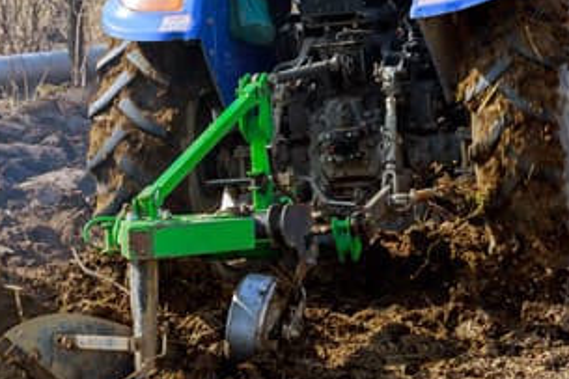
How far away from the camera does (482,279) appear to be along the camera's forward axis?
10.2 metres

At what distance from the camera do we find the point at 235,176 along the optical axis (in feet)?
35.5

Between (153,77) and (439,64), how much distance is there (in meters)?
1.17

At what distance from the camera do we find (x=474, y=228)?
10.5 m

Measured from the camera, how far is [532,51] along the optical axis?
970 centimetres

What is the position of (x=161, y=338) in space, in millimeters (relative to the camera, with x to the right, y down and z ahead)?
(-402, 487, 9353)

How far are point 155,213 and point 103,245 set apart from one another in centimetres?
85

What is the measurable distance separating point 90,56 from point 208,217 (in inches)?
435

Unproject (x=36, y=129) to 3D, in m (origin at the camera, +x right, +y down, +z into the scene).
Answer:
(-1.51, -0.36, 17.48)

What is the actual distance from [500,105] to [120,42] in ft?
6.20

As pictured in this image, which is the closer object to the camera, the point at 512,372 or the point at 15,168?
the point at 512,372

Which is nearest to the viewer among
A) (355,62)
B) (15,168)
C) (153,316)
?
(153,316)

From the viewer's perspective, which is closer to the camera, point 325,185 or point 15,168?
point 325,185

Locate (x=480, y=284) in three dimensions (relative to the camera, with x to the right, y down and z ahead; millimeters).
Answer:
(691, 336, 10121)

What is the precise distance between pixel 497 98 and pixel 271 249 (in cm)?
95

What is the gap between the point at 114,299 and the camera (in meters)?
10.2

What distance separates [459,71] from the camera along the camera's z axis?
1009cm

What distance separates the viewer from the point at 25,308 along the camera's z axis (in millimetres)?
9803

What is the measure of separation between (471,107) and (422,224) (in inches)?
30.5

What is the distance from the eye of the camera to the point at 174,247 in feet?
28.3

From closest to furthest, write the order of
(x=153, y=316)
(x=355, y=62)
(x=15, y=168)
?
(x=153, y=316)
(x=355, y=62)
(x=15, y=168)

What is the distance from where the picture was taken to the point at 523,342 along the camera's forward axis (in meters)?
9.57
